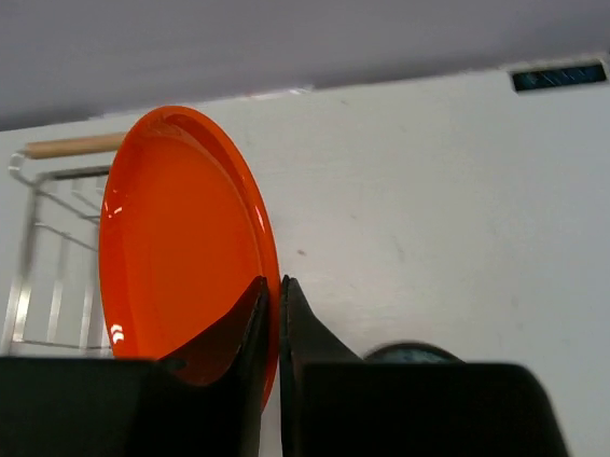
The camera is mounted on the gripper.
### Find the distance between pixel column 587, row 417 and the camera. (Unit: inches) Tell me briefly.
Pixel column 587, row 417 sits 15.7 inches from the camera.

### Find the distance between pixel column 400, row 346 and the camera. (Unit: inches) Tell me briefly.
Pixel column 400, row 346 sits 16.9 inches from the camera.

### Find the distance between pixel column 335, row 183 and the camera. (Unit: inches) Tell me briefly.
Pixel column 335, row 183 sits 20.0 inches from the camera.

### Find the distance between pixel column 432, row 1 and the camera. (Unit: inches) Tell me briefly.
Pixel column 432, row 1 sits 17.9 inches from the camera.

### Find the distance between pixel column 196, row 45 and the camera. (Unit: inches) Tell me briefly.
Pixel column 196, row 45 sits 19.3 inches from the camera.

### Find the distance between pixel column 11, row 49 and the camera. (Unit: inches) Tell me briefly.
Pixel column 11, row 49 sits 18.6 inches from the camera.

